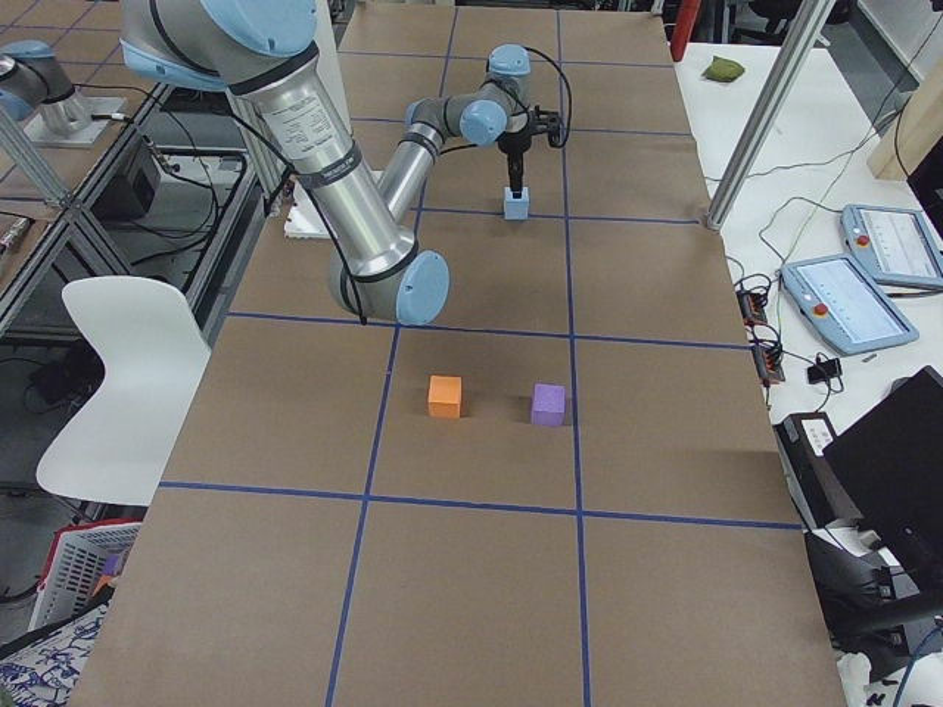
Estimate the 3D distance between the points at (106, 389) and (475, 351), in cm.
114.8
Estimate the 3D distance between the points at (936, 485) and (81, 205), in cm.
205.3
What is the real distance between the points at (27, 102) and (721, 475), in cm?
198.9
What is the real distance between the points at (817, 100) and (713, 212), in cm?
100.6
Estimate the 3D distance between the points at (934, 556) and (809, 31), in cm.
94.0
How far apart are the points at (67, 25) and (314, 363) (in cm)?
198.4
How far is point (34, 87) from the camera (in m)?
1.528
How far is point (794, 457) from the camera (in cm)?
115.0
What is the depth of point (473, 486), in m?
1.030
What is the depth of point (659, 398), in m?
1.145
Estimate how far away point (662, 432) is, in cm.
109.8
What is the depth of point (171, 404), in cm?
157.4
